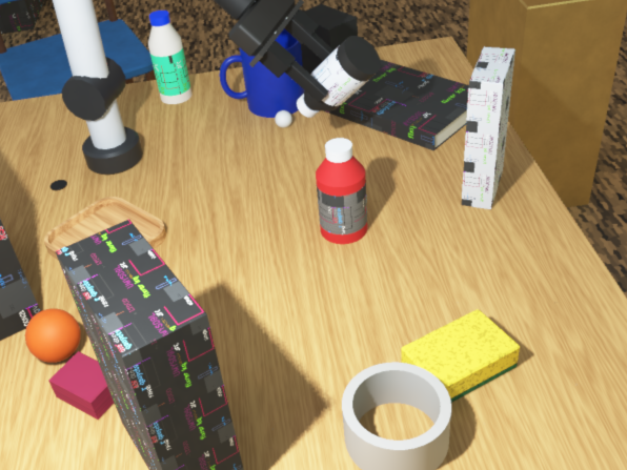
Operator: Along the viewing direction, how far away is the bottle near (168,60)? A rough figure will do.
Robot: The bottle near (168,60) sits about 1.16 m away.
Operator: What's the camera's distance to the box near (486,126)? A rough figure will do.
Robot: It's about 0.86 m away.
Operator: Tell me which of point (319,14) and point (100,295) is more distant from the lens.
Robot: The more distant is point (319,14).
Operator: Does the camera see point (27,239) from a shorter distance than the block near (82,386)? Yes or no?
Robot: No
Operator: distance from point (209,198) to the block near (82,386)? A rough figure will do.
Robot: 0.35 m or so.
Operator: Range to point (621,245)? A rough figure will do.
Robot: 2.15 m from the camera.
